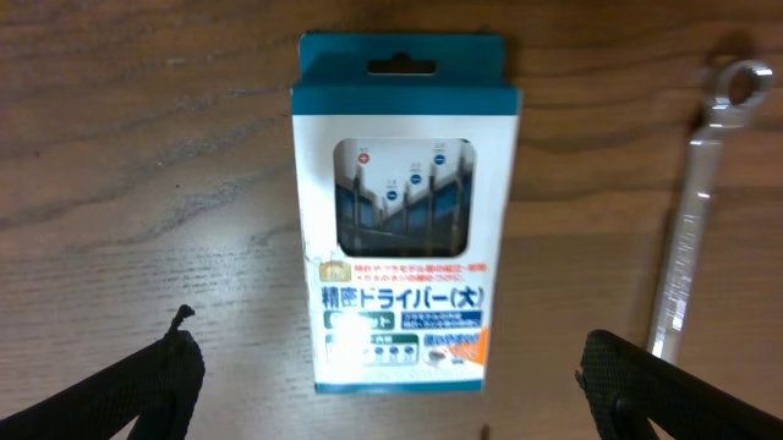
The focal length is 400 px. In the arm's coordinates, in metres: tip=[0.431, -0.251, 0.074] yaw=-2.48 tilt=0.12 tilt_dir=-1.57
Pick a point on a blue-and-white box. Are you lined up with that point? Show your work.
Blue-and-white box: at (404, 209)
Spot straight below the gripper: (377, 259)
Error right in the picture ≈ 0.010 m
Error up in the picture ≈ 0.018 m
Picture right, in the arm's axes = (cos(yaw), sin(yaw)) = (cos(-2.48), sin(-2.48)) = (-0.789, -0.614)
Picture up, in the arm's axes = (-sin(yaw), cos(yaw)) = (0.614, -0.789)
Move = error right * picture right + error up * picture up = 0.010 * (-0.789, -0.614) + 0.018 * (0.614, -0.789) = (0.003, -0.020) m
Goal = tip + move = (0.431, -0.251) + (0.003, -0.020) = (0.434, -0.271) m
Length of the move = sqrt(0.003^2 + (-0.020)^2) = 0.02022 m
Lined up (within 0.02 m)? 0.02022 >= 0.02, so no
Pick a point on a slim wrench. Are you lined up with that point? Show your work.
Slim wrench: at (697, 209)
Spot straight below the gripper: (377, 259)
Error right in the picture ≈ 0.140 m
Error up in the picture ≈ 0.012 m
Picture right, in the arm's axes = (cos(yaw), sin(yaw)) = (cos(-2.48), sin(-2.48)) = (-0.789, -0.614)
Picture up, in the arm's axes = (-sin(yaw), cos(yaw)) = (0.614, -0.789)
Move = error right * picture right + error up * picture up = 0.140 * (-0.789, -0.614) + 0.012 * (0.614, -0.789) = (-0.103, -0.095) m
Goal = tip + move = (0.431, -0.251) + (-0.103, -0.095) = (0.328, -0.346) m
Length of the move = sqrt((-0.103)^2 + (-0.095)^2) = 0.140 m
Lined up (within 0.02 m)? 0.140 >= 0.02, so no
